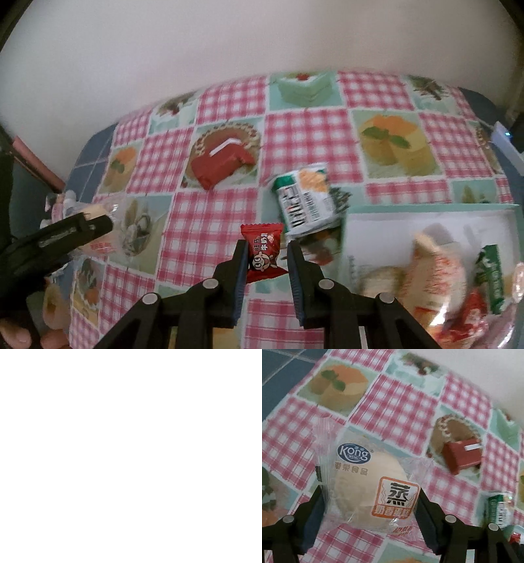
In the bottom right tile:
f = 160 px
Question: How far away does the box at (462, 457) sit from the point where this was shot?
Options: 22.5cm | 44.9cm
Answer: 22.5cm

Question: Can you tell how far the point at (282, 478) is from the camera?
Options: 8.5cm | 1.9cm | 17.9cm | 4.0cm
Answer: 17.9cm

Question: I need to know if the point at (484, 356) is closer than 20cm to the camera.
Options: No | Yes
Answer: No

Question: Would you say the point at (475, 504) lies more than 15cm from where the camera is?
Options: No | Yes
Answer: Yes

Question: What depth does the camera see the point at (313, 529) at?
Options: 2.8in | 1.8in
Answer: 2.8in

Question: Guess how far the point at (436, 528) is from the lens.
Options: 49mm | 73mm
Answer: 73mm

